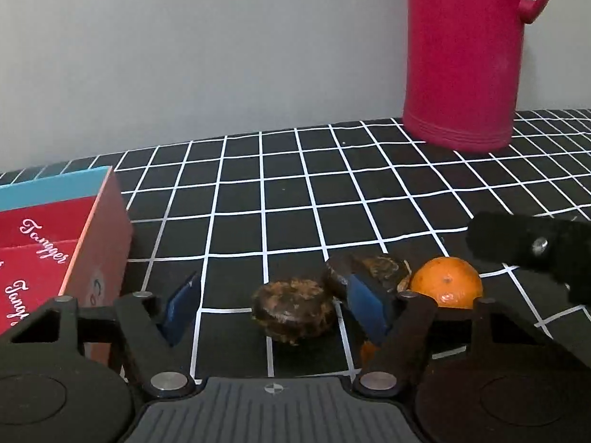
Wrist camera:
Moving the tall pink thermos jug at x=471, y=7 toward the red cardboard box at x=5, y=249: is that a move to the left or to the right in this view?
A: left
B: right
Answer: A: left
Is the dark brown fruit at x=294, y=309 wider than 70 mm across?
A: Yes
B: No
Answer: B: No
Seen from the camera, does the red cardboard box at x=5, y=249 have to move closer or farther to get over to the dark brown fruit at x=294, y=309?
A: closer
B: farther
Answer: A: closer
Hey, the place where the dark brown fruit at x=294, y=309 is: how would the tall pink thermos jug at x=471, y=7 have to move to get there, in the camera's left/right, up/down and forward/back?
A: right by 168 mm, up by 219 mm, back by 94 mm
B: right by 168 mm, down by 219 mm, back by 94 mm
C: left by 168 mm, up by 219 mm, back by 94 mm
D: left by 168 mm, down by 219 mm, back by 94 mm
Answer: D: left by 168 mm, down by 219 mm, back by 94 mm
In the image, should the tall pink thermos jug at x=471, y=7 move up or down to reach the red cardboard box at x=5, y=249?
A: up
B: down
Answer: B: down
